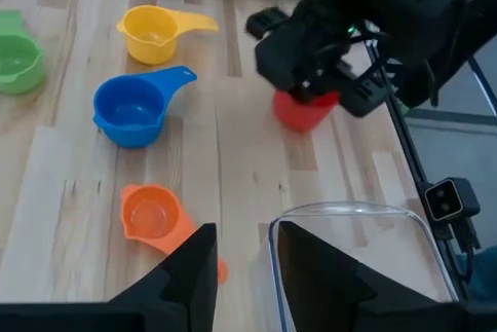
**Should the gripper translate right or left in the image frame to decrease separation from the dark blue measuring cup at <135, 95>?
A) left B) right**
A) left

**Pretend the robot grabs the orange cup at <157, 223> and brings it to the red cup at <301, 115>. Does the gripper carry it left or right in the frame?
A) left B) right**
B) right

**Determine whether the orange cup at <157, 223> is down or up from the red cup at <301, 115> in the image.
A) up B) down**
B) down

